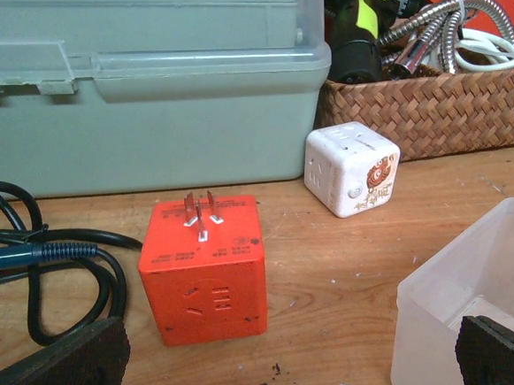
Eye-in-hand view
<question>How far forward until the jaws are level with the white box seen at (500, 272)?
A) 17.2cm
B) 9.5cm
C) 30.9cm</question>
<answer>B)</answer>
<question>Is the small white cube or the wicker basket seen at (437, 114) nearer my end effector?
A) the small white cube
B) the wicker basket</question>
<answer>A)</answer>
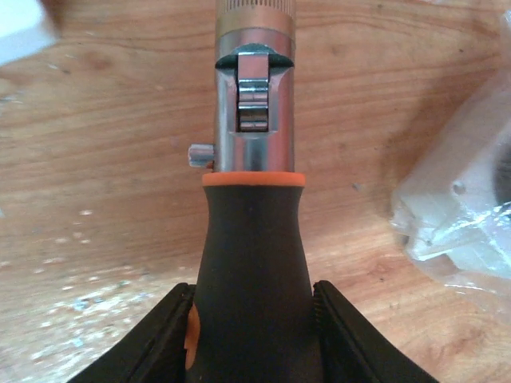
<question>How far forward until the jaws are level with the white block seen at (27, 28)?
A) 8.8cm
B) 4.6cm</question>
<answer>B)</answer>
